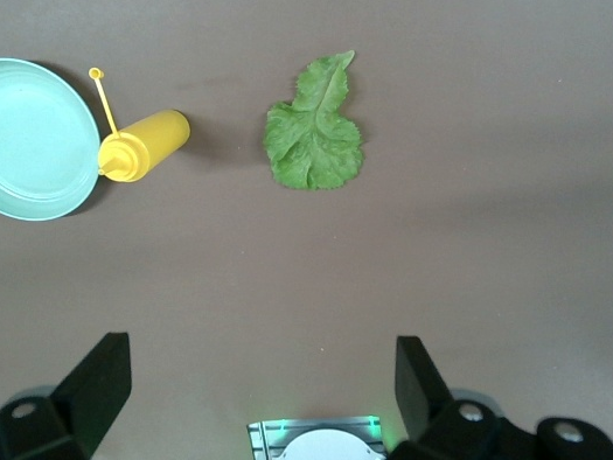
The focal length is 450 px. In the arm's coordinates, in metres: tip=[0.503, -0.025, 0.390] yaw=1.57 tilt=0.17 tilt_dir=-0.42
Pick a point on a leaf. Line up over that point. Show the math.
Leaf: at (311, 144)
Spot straight below the gripper: (306, 145)
Offset right in the picture ≈ 0.005 m
Offset up in the picture ≈ 0.002 m
Picture right, in the arm's axes = (cos(yaw), sin(yaw)) = (cos(1.57), sin(1.57)) = (0.001, 1.000)
Picture up, in the arm's axes = (-sin(yaw), cos(yaw)) = (-1.000, 0.001)
Move = offset right · picture right + offset up · picture up = 0.005 · (0.001, 1.000) + 0.002 · (-1.000, 0.001) = (-0.002, 0.005) m
Target = tip + move = (0.503, -0.025) + (-0.002, 0.005) = (0.501, -0.020) m
Distance to move = √((-0.002)² + 0.005²) = 0.005 m
Already lined up (within 0.02 m)? 0.005 < 0.02, so yes
